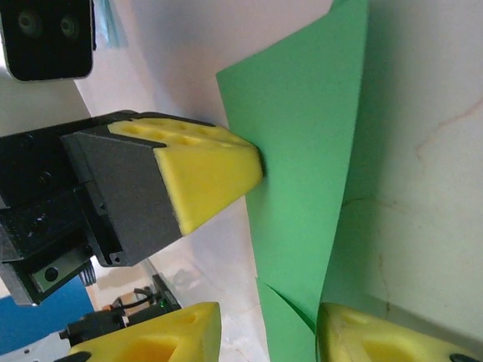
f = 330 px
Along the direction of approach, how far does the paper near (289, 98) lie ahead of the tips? about 41 mm
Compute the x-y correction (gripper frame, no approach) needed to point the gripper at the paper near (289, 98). 6 mm to the right / 54 mm up
